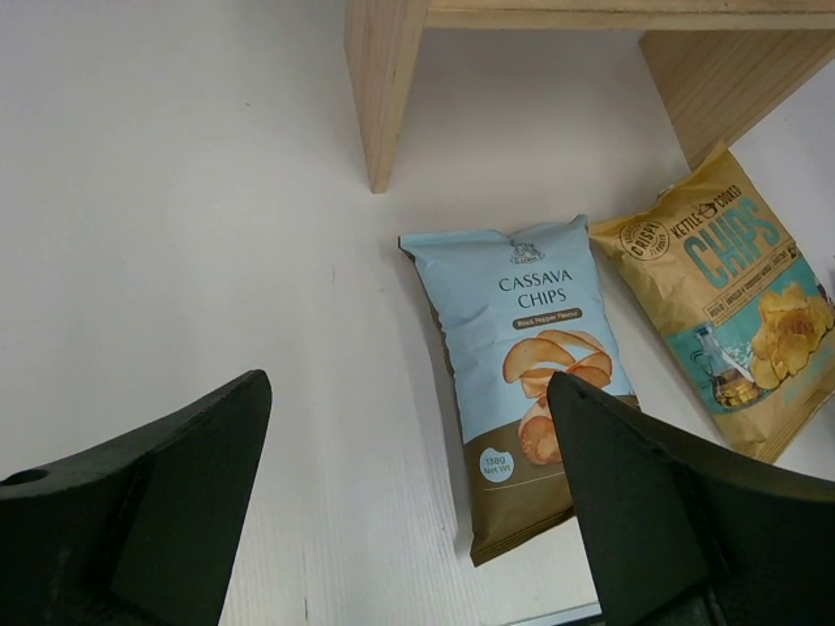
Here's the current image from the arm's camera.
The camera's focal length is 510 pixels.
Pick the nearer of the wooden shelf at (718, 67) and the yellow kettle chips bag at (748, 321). The yellow kettle chips bag.
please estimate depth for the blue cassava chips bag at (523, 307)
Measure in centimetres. 41 cm.
